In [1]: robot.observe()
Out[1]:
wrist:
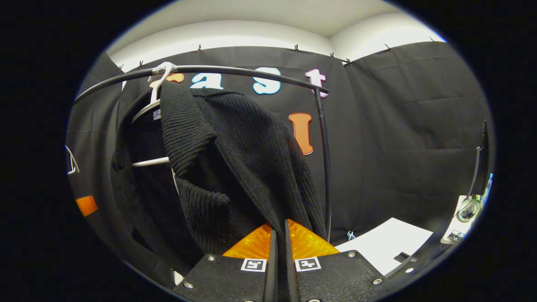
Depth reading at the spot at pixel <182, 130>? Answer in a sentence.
The depth of the spot at pixel <182, 130> is 10.7cm.

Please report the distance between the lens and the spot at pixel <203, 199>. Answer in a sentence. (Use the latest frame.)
The camera depth at the spot at pixel <203, 199> is 9.9cm.

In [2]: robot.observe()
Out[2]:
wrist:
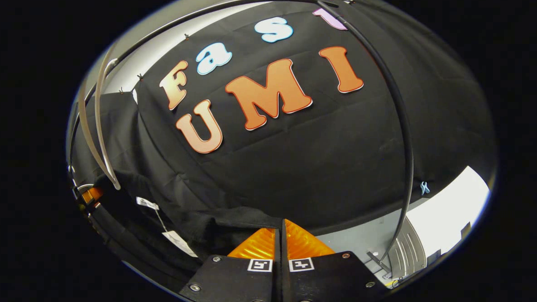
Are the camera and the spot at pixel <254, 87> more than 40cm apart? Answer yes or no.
Yes

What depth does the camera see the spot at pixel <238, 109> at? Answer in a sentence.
The depth of the spot at pixel <238, 109> is 74.8cm.

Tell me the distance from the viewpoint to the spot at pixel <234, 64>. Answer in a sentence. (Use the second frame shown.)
The distance between the lens and the spot at pixel <234, 64> is 66.5cm.

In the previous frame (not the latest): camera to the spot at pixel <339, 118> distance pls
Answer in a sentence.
The camera's distance to the spot at pixel <339, 118> comes out to 107.7cm.

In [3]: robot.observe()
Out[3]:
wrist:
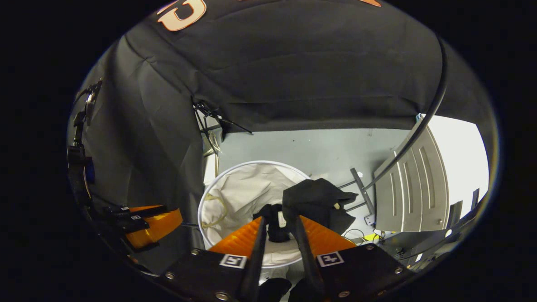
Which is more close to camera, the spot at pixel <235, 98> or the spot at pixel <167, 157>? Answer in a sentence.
Between the spot at pixel <235, 98> and the spot at pixel <167, 157>, the one that comes first in depth is the spot at pixel <167, 157>.

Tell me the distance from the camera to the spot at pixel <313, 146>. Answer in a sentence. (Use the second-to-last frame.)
The camera is separated from the spot at pixel <313, 146> by 76.3cm.

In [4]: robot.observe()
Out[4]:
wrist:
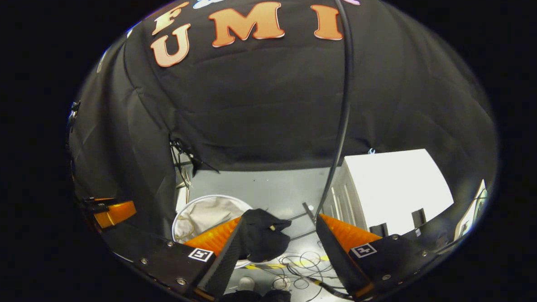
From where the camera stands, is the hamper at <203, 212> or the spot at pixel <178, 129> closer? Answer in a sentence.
Comparing the hamper at <203, 212> and the spot at pixel <178, 129>, the smaller distance from the camera belongs to the hamper at <203, 212>.

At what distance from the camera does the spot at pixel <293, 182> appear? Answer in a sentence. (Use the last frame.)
The range from the camera to the spot at pixel <293, 182> is 114.8cm.

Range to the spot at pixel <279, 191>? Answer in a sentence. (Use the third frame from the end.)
The spot at pixel <279, 191> has a depth from the camera of 90.4cm.

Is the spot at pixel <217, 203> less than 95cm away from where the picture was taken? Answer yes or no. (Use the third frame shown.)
Yes

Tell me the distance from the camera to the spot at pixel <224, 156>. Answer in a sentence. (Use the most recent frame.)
From the lens, the spot at pixel <224, 156> is about 120.2cm away.

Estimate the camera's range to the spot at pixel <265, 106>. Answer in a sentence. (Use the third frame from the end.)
The z-distance from the camera to the spot at pixel <265, 106> is 71.7cm.

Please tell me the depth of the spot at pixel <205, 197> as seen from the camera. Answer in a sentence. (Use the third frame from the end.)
The estimated depth of the spot at pixel <205, 197> from the camera is 102.0cm.

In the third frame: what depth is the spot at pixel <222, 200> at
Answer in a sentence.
The spot at pixel <222, 200> appears at a camera distance of 42.4cm.

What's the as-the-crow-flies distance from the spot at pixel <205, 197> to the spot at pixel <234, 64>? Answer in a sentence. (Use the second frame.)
The direct distance between the spot at pixel <205, 197> and the spot at pixel <234, 64> works out to 107.2cm.

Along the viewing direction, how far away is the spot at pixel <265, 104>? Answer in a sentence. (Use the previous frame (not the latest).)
As far as I can tell, the spot at pixel <265, 104> is 92.4cm from the camera.

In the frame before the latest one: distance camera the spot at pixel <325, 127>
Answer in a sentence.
In camera coordinates, the spot at pixel <325, 127> has a depth of 101.0cm.

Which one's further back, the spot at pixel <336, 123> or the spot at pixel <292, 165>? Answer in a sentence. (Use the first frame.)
Between the spot at pixel <336, 123> and the spot at pixel <292, 165>, the object deeper in the scene is the spot at pixel <336, 123>.

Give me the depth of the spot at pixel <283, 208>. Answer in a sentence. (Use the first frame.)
Along the camera's viewing axis, the spot at pixel <283, 208> is 13.7cm out.

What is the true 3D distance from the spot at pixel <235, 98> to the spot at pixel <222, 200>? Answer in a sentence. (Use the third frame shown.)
Taking depth into account, the spot at pixel <235, 98> and the spot at pixel <222, 200> are 75.5cm apart.

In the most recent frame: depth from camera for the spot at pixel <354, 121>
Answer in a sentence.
In camera coordinates, the spot at pixel <354, 121> has a depth of 90.8cm.

